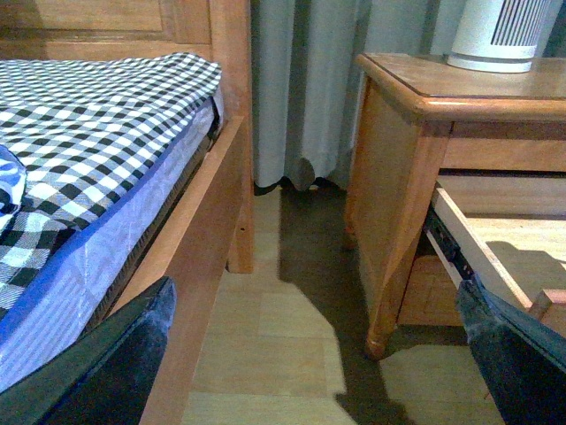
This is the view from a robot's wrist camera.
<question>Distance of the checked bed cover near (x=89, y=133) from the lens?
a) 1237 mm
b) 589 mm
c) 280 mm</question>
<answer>c)</answer>
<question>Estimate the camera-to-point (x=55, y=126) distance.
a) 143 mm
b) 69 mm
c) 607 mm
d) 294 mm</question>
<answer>d)</answer>
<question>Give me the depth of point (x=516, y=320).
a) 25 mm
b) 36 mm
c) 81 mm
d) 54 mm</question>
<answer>c)</answer>
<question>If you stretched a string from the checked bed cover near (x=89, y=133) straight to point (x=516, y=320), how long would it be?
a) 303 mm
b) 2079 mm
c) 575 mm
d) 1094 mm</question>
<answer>a)</answer>
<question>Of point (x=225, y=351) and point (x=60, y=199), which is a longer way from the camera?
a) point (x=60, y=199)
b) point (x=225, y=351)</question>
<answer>b)</answer>
